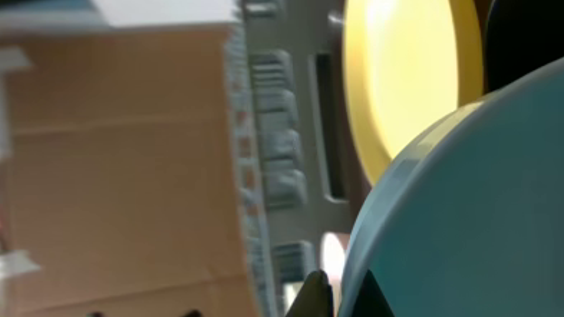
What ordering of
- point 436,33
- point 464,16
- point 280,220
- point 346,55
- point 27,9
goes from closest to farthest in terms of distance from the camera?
point 464,16 → point 436,33 → point 346,55 → point 280,220 → point 27,9

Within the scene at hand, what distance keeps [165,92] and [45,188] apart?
0.332m

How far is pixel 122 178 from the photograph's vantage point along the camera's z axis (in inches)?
43.00

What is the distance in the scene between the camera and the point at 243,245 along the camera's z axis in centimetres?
110.5

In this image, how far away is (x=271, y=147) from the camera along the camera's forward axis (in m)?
0.460

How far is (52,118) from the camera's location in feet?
3.568

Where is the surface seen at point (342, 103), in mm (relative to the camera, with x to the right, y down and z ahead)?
(61, -54, 457)

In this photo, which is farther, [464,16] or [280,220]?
[280,220]

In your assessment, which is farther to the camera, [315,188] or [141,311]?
[141,311]

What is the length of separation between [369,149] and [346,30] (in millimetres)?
97

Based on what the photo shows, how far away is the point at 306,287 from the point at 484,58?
0.359 ft

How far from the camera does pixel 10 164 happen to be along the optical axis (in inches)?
42.52

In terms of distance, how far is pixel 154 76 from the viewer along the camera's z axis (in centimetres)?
110.3

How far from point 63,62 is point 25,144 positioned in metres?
0.198

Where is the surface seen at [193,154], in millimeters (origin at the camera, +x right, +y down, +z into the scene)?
(-200, -11, 1103)

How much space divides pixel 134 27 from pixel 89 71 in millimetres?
139

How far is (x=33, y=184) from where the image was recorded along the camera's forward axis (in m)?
1.082

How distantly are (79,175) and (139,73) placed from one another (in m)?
0.262

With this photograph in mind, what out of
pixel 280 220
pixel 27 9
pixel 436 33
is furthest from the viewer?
pixel 27 9

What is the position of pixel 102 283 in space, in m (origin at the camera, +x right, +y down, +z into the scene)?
(-0.391, 0.274, 1.087)

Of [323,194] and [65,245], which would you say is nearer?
[323,194]

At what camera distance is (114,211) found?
109.0cm

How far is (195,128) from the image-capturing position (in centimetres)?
110.4
